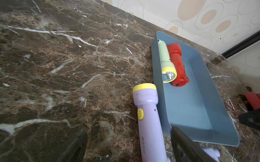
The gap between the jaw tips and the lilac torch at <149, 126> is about 5.4 cm.
